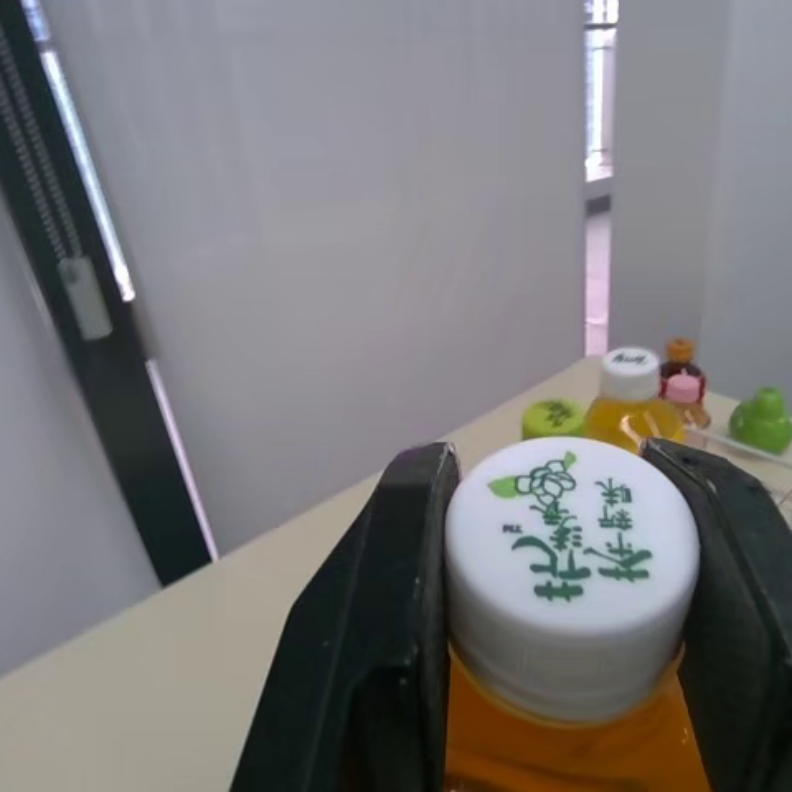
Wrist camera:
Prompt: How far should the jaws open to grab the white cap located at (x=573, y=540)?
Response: around 2.8cm

